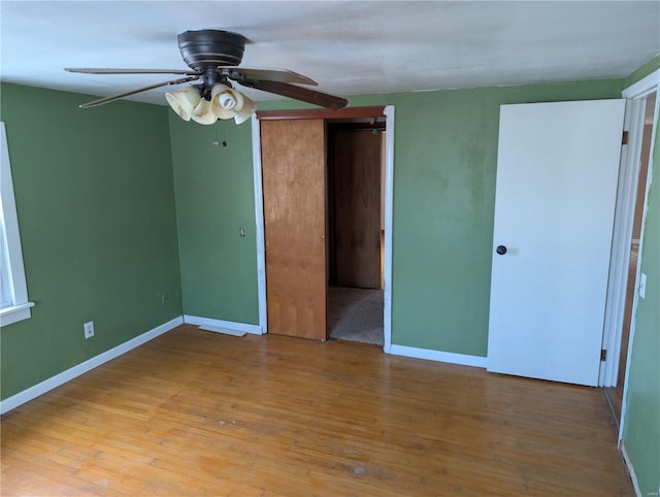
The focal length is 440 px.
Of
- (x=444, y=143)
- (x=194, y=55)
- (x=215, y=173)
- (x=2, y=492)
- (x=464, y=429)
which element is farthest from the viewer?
(x=215, y=173)

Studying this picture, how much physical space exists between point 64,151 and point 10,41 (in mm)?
1379

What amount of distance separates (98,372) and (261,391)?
1326 mm

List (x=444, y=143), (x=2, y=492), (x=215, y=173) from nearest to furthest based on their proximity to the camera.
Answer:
(x=2, y=492) < (x=444, y=143) < (x=215, y=173)

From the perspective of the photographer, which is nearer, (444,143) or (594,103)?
(594,103)

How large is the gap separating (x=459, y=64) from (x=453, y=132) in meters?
0.89

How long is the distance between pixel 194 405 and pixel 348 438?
3.53 ft

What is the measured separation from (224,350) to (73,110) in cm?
218

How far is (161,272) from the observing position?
4.09m

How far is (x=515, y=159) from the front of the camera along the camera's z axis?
9.78ft

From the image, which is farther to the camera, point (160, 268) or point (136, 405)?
point (160, 268)

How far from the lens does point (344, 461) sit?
236 cm

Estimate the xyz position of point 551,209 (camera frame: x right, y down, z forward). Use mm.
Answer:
(1489, -260, 2949)

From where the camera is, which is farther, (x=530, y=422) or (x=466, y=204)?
(x=466, y=204)

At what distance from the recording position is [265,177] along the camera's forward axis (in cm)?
386

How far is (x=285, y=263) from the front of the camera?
3980mm

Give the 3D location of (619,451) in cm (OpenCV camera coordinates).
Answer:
(159, 111, 241)

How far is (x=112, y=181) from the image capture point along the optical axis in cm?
351

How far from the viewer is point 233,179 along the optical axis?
3955 millimetres

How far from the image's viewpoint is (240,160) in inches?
153

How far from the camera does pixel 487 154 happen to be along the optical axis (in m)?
3.16

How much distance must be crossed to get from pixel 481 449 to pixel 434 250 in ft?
4.83

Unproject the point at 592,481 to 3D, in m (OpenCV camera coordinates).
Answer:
(1.31, 1.16, 2.19)
